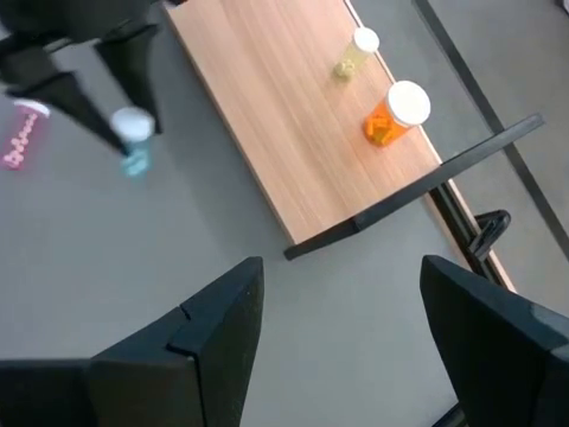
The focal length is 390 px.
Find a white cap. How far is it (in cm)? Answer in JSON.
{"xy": [408, 101], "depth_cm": 36.3}
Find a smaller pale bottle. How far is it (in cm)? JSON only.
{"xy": [360, 49], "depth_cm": 37.0}
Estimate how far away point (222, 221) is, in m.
0.40
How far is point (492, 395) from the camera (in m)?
0.07
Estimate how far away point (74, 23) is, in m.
0.22
